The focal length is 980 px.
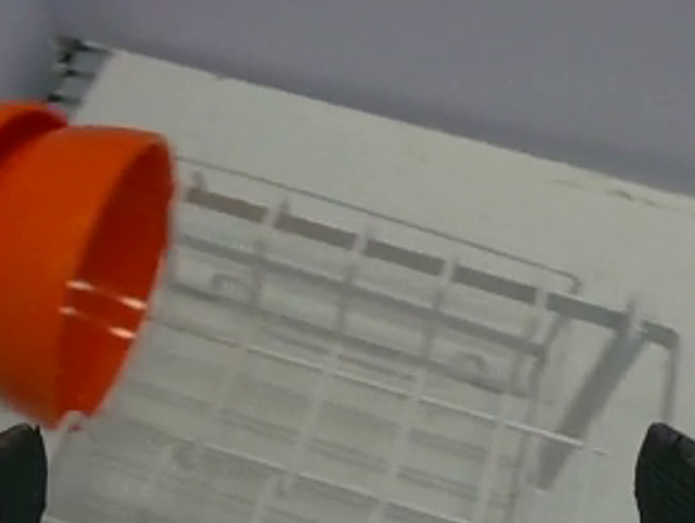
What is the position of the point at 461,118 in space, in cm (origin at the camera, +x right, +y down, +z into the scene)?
(8.9, -11.0, 76.7)

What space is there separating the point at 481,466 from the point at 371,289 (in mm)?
149

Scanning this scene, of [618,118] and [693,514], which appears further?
[618,118]

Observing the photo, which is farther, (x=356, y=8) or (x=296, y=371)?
(x=356, y=8)

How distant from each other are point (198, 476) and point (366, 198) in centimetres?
24.8

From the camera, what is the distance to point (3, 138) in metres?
0.327

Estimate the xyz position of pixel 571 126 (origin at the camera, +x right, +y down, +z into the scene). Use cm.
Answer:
(17.1, -10.2, 74.5)

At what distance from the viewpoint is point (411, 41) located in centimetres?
72.2

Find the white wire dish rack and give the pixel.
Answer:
(318,269)

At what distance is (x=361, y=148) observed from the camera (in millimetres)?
763

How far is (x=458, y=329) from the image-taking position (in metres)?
0.670

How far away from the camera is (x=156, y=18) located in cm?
77.0

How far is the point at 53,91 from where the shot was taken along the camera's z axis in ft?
2.641

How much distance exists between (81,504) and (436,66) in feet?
1.304

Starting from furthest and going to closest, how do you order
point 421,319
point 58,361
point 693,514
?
point 421,319 → point 58,361 → point 693,514

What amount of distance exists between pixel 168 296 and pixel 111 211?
312 millimetres

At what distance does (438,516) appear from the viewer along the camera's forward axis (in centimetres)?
58.6

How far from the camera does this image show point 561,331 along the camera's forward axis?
67.2 centimetres
